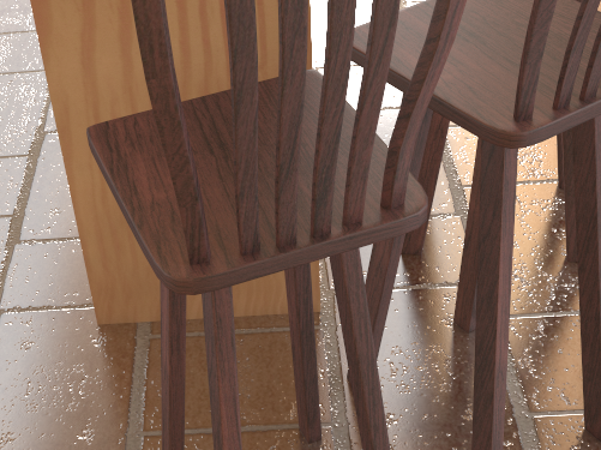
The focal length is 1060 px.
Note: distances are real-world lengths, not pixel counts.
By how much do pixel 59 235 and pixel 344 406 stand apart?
3.18 feet

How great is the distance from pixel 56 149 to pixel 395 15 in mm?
2147

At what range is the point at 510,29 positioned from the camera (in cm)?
181

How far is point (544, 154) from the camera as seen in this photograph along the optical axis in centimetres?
303

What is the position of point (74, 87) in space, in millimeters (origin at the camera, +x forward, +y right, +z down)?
(2132, -458, -281)

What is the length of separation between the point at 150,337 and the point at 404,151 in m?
1.27

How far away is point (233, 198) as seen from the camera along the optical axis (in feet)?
4.81

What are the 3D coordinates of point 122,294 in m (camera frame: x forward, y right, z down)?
(2.48, -0.42, 0.16)

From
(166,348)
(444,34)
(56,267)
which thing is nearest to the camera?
(444,34)

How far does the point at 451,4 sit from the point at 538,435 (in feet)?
4.15

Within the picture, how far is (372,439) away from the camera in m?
1.72

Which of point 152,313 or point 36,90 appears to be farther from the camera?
point 36,90

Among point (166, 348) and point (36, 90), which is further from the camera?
point (36, 90)

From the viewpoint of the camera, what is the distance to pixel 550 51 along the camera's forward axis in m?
1.75

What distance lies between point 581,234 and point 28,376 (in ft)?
4.11

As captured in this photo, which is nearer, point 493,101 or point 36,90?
point 493,101

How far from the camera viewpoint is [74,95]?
214cm

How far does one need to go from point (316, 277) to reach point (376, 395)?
0.81 metres

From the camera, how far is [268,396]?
233 cm

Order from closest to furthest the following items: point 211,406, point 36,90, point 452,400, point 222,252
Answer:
point 222,252, point 211,406, point 452,400, point 36,90

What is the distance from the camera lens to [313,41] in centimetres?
361

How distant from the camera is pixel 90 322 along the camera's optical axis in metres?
2.54

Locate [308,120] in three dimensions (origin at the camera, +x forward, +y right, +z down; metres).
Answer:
(1.62, 0.01, -0.16)
